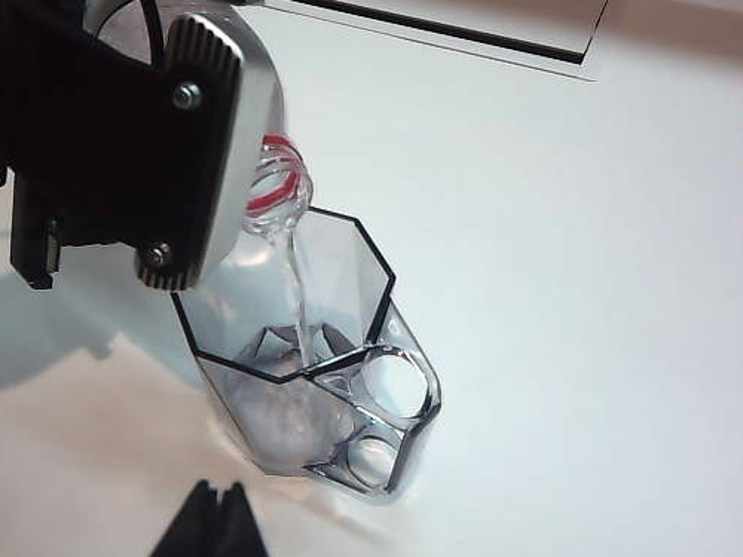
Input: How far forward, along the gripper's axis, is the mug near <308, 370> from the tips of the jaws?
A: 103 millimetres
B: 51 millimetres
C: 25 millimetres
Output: A
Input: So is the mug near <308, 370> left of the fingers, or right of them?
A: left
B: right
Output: B
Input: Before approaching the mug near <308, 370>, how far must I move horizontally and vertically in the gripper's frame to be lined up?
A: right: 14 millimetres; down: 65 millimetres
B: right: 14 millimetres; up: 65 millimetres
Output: A
